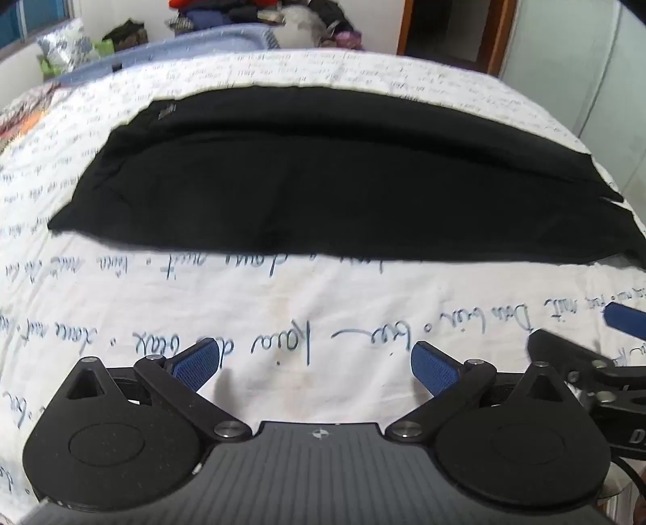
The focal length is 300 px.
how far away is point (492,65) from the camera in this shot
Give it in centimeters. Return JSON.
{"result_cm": 114.2}
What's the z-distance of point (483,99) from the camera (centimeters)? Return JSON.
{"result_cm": 52.9}
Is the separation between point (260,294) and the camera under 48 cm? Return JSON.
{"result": true}
